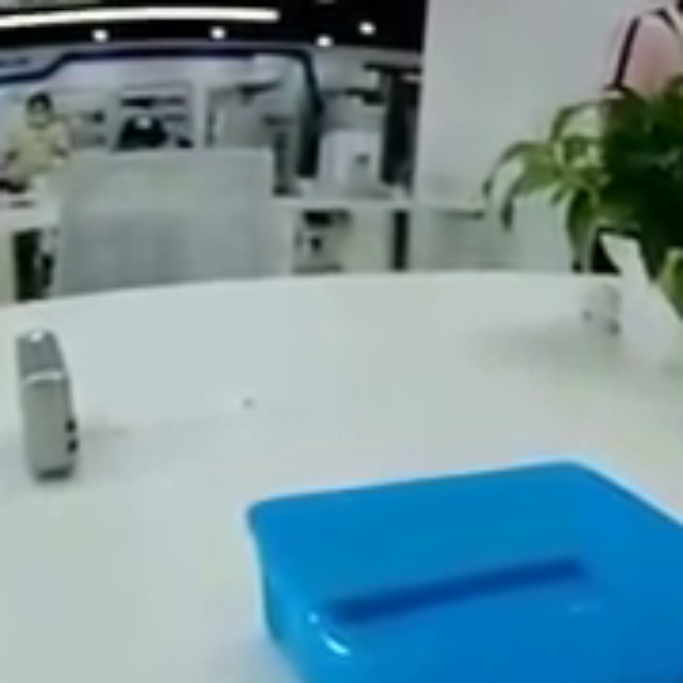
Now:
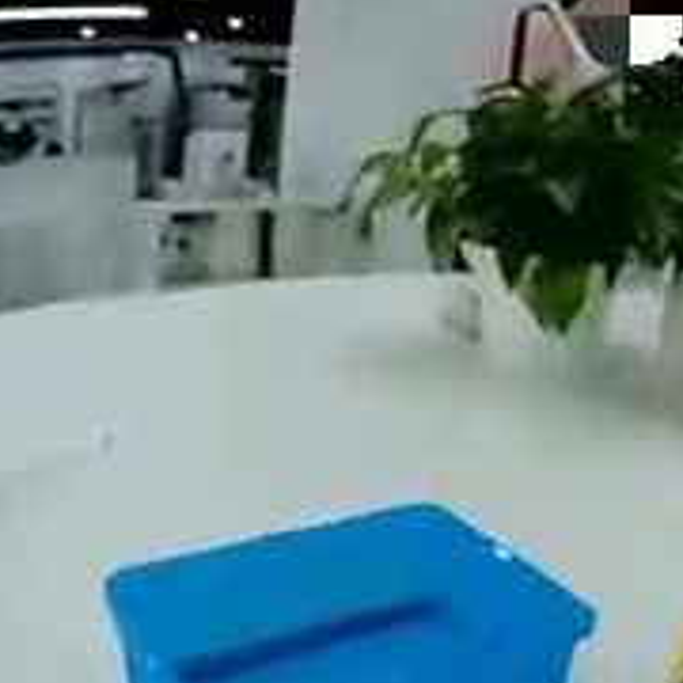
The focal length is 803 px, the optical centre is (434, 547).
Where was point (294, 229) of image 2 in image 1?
[429, 229]
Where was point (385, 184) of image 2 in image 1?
[526, 173]
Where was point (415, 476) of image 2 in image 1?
[556, 451]
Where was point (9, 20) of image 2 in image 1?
[139, 19]
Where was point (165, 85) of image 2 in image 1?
[297, 87]
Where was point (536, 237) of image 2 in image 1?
[678, 229]
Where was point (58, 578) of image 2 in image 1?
[196, 520]
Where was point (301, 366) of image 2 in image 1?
[441, 347]
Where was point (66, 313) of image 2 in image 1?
[204, 291]
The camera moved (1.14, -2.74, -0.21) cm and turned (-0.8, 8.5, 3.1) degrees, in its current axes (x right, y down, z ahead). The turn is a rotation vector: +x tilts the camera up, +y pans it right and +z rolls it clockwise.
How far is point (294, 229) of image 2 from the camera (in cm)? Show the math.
Match in image 1: (429, 229)
Lens distortion: too large to triangulate
Depth by eye ~ 330.8 cm
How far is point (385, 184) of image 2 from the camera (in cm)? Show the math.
Match in image 1: (526, 173)
Lens distortion: too large to triangulate
Depth by eye ~ 75.0 cm
